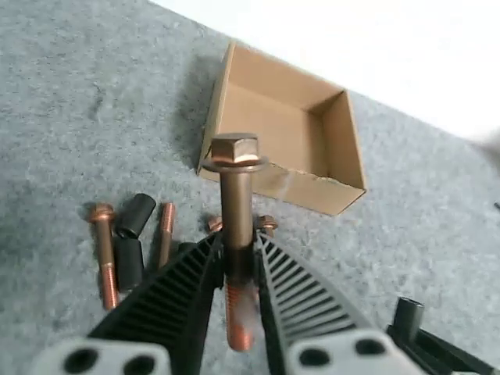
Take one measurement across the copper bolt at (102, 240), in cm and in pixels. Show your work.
Physical size ≈ 7.3 cm
Opposite edges: (101, 203), (105, 307)
Apparent size = √((105 − 101)² + (307 − 203)²) = 104 px
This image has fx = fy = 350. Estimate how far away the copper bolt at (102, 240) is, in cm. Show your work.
Distance = focal length × physical size ÷ apparent size = 350 × 7.3 ÷ 104 = 24.6 cm
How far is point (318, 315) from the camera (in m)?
0.086
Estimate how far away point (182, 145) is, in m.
0.336
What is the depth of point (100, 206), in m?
0.257
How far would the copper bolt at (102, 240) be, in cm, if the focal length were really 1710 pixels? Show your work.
Distance = focal length × physical size ÷ apparent size = 1710 × 7.3 ÷ 104 = 120.0 cm
